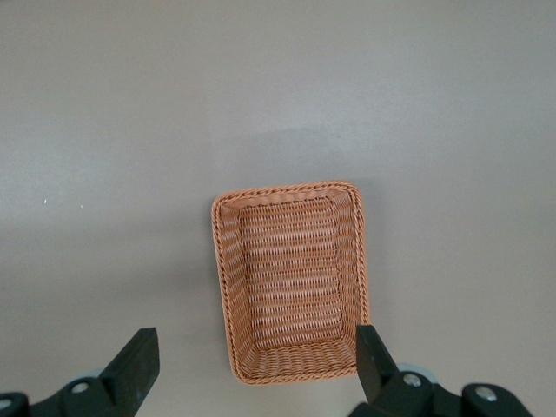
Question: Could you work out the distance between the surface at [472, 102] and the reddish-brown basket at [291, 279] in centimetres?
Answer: 44.1

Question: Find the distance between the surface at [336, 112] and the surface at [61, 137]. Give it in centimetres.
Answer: 48.4

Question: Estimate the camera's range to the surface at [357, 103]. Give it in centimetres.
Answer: 57.5

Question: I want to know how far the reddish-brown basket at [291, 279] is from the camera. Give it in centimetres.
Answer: 61.2

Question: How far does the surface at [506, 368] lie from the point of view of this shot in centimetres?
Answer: 63.8

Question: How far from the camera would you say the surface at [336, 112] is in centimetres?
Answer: 57.8

